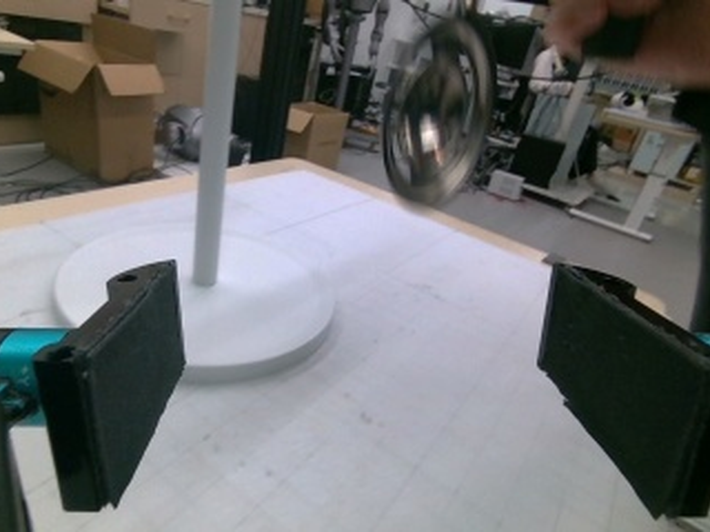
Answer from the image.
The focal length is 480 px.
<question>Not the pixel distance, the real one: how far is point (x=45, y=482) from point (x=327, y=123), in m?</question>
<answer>2.820 m</answer>
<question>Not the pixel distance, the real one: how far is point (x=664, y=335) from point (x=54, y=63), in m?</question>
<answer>2.489 m</answer>
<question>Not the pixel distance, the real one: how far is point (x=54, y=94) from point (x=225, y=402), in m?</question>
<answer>2.459 m</answer>
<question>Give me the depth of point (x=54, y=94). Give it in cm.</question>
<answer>214.3 cm</answer>
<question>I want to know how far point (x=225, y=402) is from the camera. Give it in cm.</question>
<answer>28.1 cm</answer>
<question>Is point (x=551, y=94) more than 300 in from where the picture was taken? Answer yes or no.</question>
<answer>No</answer>
